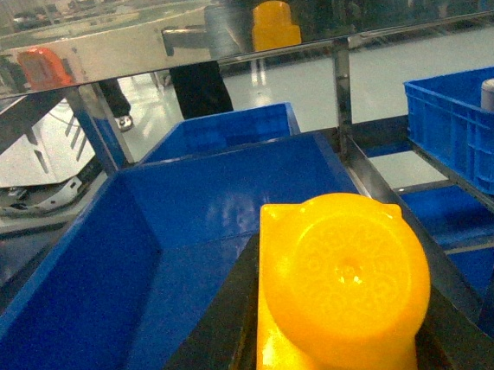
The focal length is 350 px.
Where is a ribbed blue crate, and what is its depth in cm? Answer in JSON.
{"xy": [214, 132], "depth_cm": 97.6}
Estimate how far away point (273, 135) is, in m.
0.98
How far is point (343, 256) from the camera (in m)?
0.06
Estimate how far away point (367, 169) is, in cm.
78.7
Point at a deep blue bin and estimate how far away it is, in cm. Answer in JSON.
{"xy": [170, 275], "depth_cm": 57.7}
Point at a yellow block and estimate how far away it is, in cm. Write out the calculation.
Pixel: (344, 279)
Endpoints: (259, 281), (429, 281)
Size in pixels = 429 − 259 = 170 px
Real size ≈ 3.0 cm
Distance from the camera = focal length × real size / size in pixels = 350 × 3.0 / 170 = 6.2 cm
